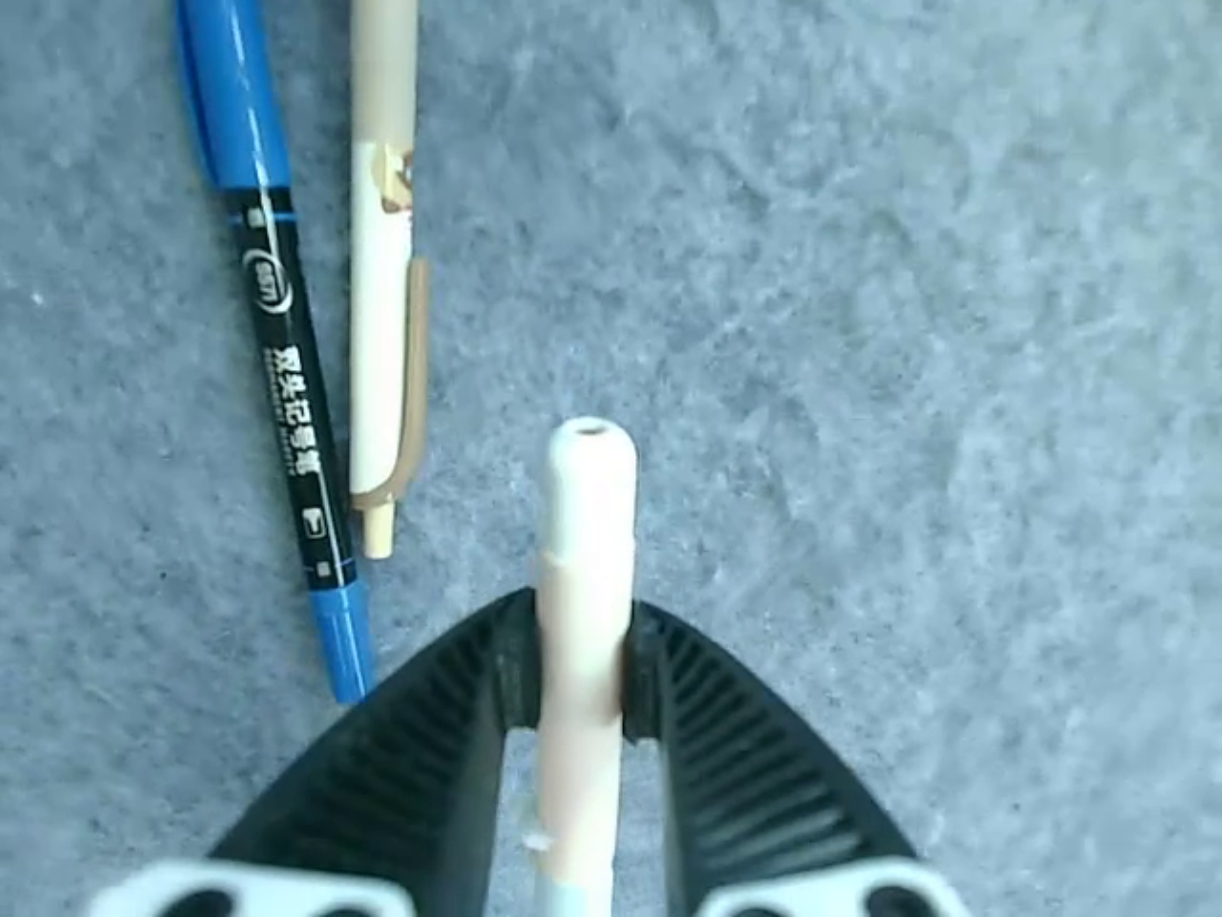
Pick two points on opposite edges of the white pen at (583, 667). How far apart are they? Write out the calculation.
Physical size ≈ 1.1 cm
Opposite edges: (542, 665), (622, 670)
Size in pixels = sqrt((622 - 542)^2 + (670 - 665)^2) = 80 px
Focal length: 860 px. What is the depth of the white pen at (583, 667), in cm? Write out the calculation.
Depth = focal length * physical size / size in pixels = 860 * 1.1 / 80 = 11.8 cm
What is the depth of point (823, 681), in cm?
19.6
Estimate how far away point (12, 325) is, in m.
0.163
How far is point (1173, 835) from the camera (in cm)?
21.5
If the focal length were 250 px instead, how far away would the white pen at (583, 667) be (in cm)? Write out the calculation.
Depth = focal length * physical size / size in pixels = 250 * 1.1 / 80 = 3.4 cm
